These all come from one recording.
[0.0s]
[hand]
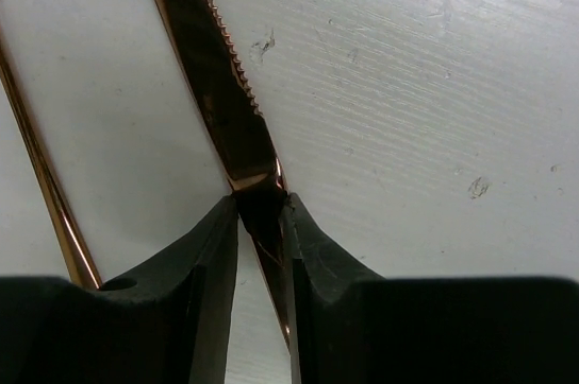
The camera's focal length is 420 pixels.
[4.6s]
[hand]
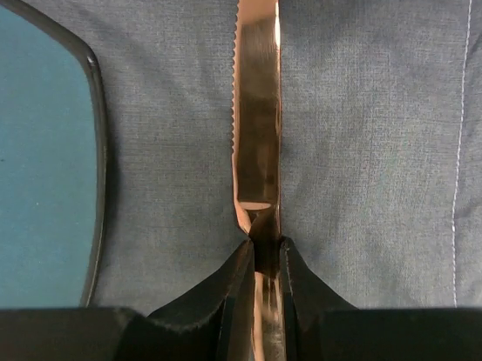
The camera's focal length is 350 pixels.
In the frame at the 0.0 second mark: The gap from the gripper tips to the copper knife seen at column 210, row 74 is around 4.9 centimetres.
